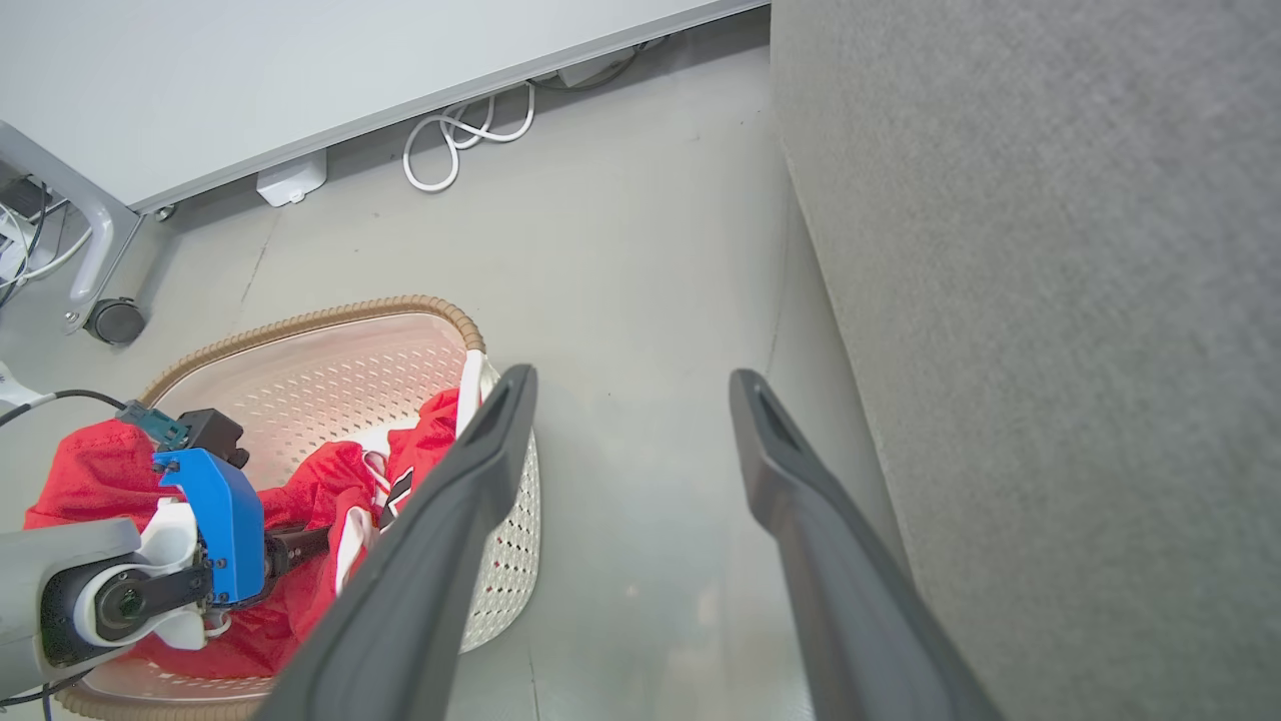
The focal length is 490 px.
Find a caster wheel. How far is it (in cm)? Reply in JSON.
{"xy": [115, 320], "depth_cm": 61.3}
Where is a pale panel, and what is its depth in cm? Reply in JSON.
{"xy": [300, 61], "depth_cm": 54.0}
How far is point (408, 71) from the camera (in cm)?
56.9
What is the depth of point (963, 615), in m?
0.163
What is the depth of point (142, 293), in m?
0.677
